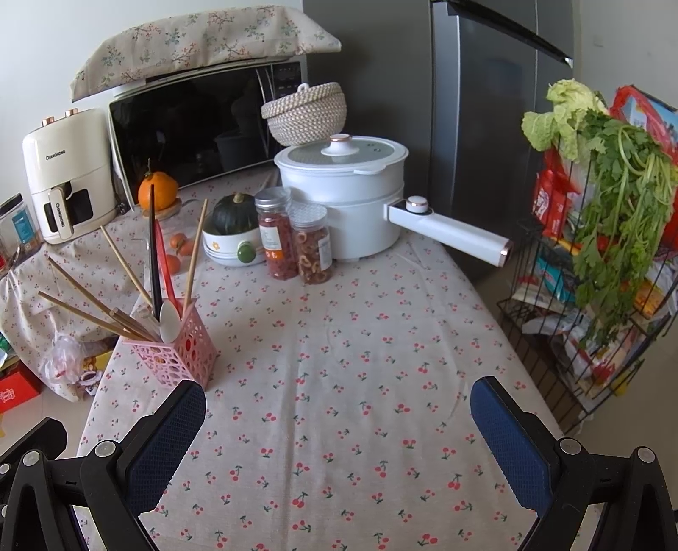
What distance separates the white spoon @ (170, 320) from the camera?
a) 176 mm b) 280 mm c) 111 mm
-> b
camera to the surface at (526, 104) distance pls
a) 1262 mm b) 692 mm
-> b
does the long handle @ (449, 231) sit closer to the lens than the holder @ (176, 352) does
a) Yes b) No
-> b
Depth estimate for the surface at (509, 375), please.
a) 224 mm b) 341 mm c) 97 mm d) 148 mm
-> b
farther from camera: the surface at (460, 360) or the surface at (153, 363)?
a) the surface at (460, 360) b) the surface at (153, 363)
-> a
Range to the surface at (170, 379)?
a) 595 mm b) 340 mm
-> b
